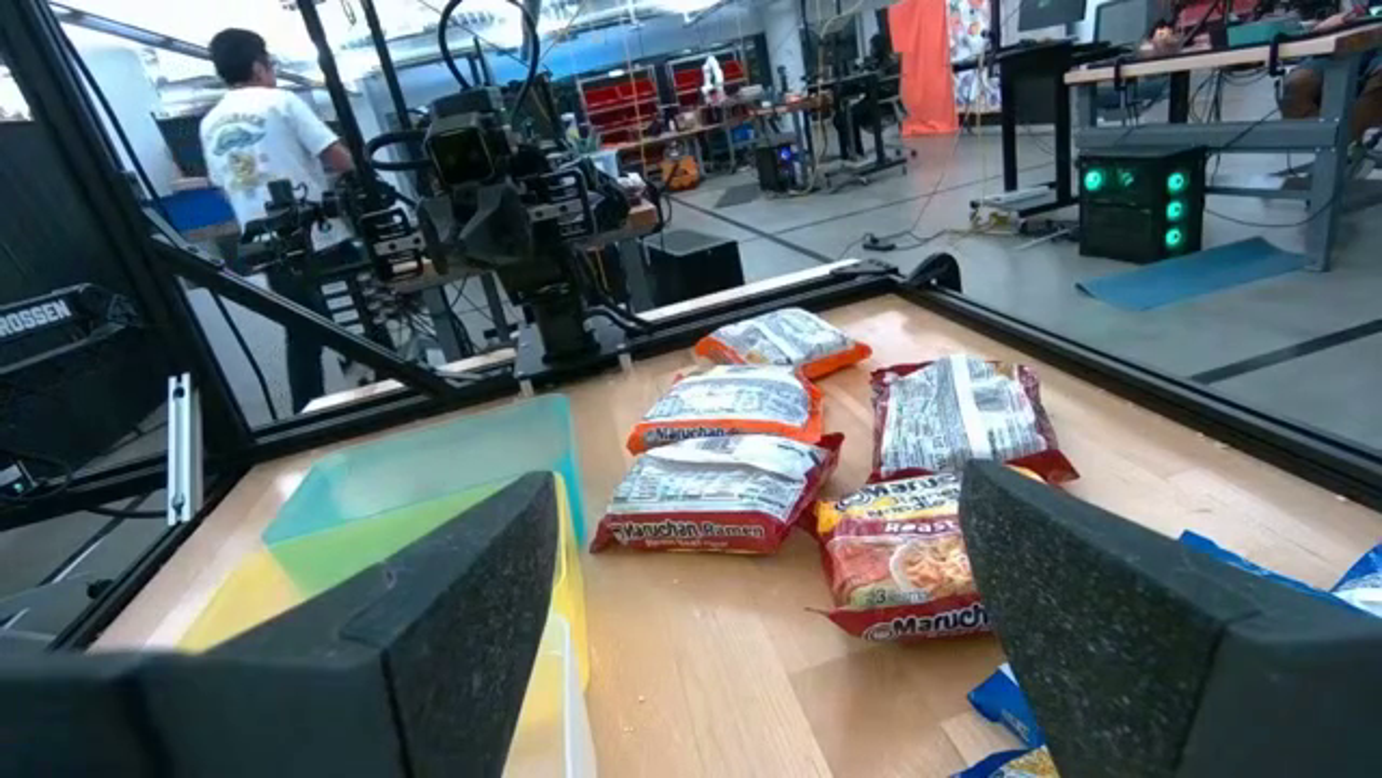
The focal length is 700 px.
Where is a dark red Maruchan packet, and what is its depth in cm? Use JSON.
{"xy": [713, 493], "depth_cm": 40.1}
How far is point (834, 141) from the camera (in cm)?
477.1
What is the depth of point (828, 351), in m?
0.610
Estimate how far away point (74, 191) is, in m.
0.599
